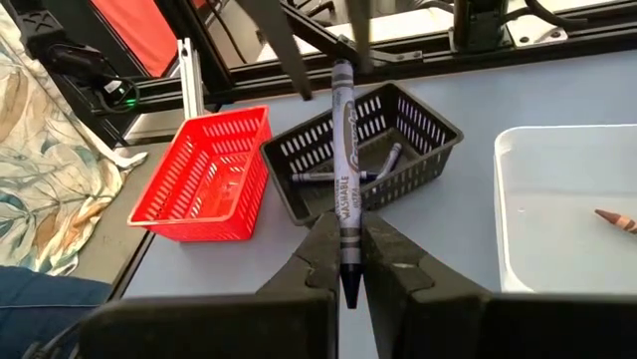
Between the grey crayon at x=346, y=150 and the black basket at x=370, y=150, which is at greater depth? Answer: black basket
Estimate the true distance between the black basket at x=370, y=150 and the grey crayon at x=346, y=150. Answer in cm. Digits only. Answer: 24.4
depth check: pixel x=594, y=278 beyond pixel x=155, y=279? Answer yes or no. Answer: No
